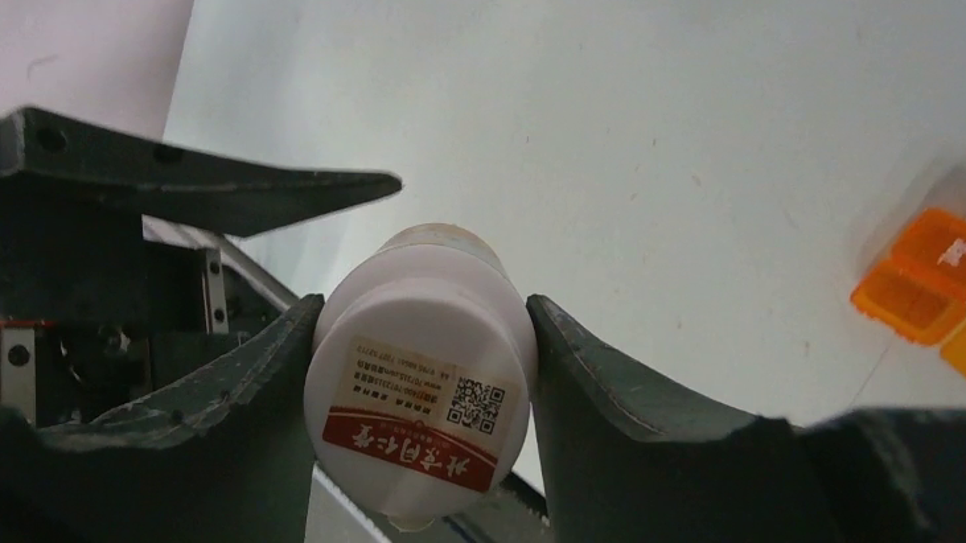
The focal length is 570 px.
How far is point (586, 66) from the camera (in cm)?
37.4
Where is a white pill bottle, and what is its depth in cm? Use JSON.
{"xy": [423, 369], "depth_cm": 9.8}
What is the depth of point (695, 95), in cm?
33.7
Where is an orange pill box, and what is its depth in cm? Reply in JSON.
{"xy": [941, 243], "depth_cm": 26.0}
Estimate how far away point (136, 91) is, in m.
0.661
